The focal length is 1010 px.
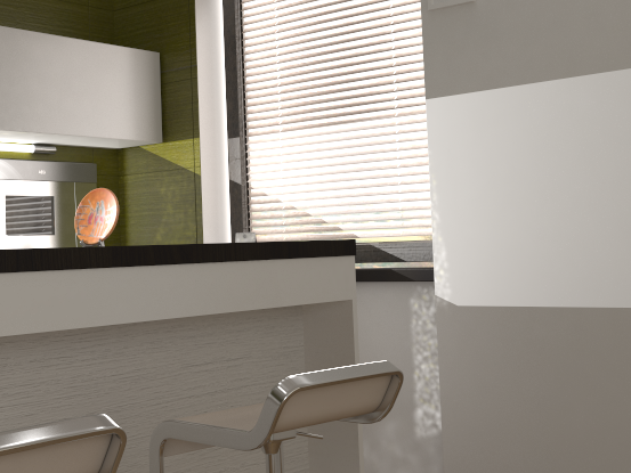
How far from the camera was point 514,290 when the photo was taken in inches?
141

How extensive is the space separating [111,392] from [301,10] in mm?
2303

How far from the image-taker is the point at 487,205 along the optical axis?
11.9ft

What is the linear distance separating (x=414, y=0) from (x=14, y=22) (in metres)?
1.80

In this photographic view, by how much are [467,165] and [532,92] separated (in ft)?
1.13

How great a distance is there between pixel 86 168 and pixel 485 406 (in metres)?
2.21

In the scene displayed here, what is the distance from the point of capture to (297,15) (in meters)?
13.2

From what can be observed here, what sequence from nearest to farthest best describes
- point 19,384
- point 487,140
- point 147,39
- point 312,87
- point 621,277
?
point 19,384
point 621,277
point 487,140
point 312,87
point 147,39

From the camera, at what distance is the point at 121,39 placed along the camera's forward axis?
16.1ft

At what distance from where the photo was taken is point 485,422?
3.66 metres

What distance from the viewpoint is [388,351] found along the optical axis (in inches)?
158

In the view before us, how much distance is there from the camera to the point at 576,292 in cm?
345

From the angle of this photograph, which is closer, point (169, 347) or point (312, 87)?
point (169, 347)

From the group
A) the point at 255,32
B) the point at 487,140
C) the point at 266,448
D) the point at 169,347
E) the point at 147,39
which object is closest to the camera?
the point at 266,448

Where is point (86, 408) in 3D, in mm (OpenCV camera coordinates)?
(-610, 459, 2676)

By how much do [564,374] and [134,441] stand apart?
4.88 ft

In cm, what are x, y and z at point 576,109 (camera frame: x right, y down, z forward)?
(86, -42, 343)

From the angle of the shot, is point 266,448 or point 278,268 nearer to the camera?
point 266,448

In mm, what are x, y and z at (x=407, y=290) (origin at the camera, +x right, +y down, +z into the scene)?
(352, 204, 3965)

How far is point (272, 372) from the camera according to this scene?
3.31 metres

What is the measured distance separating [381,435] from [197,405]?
1225mm

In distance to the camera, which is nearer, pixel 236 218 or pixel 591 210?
pixel 591 210

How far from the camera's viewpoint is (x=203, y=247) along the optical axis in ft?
9.05
